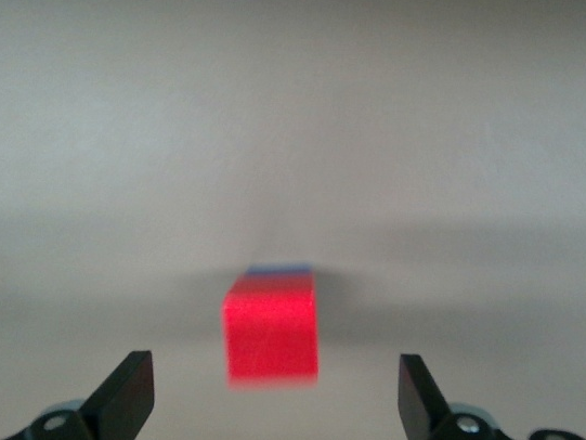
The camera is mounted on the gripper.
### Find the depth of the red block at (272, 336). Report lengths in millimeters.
229 mm

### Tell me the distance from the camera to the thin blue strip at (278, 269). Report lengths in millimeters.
320 mm

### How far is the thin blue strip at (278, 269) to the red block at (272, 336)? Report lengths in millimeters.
94 mm

